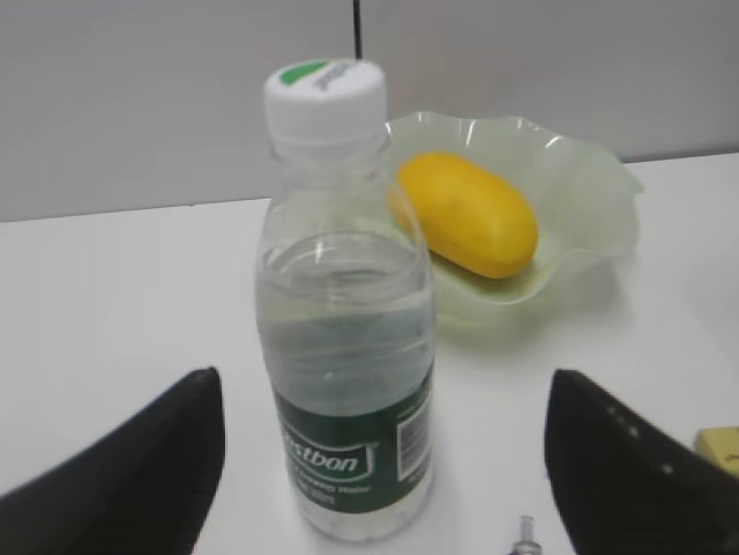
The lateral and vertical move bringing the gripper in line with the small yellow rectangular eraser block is 142 millimetres right and 87 millimetres down.
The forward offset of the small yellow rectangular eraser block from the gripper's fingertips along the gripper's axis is 96 millimetres.
